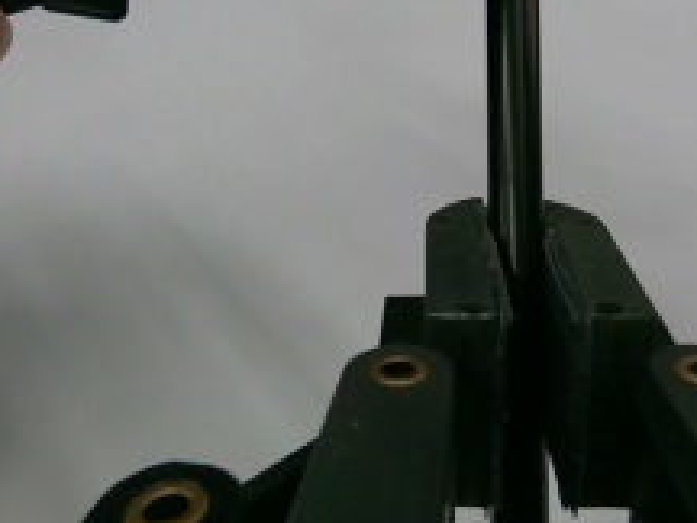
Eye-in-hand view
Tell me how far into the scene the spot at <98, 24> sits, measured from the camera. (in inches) 16.7
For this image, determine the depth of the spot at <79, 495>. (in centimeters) 21.0
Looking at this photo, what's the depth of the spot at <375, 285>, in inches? 9.8
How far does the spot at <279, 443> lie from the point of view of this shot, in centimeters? 21.1
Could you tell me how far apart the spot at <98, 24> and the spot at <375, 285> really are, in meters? 0.277
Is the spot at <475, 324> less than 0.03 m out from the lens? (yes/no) No.
